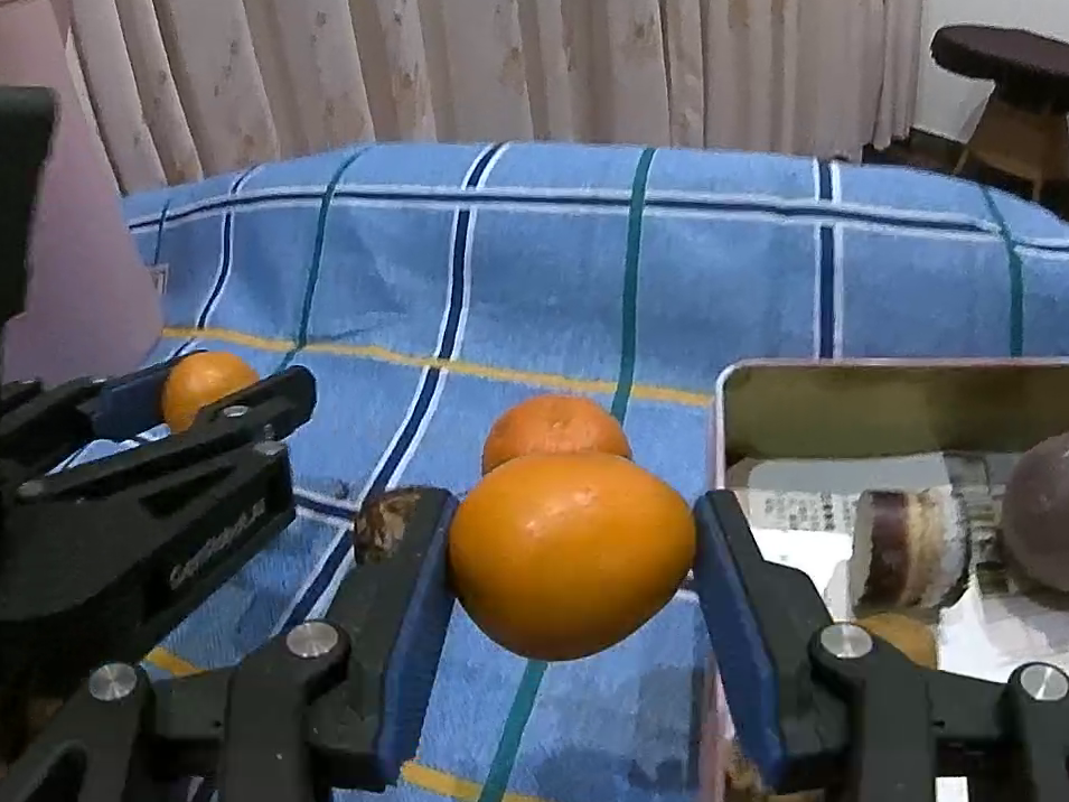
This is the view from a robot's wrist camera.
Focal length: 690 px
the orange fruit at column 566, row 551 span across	0.036 meters.
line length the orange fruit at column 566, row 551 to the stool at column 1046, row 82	1.895 meters.
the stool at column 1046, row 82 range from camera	1.379 meters.
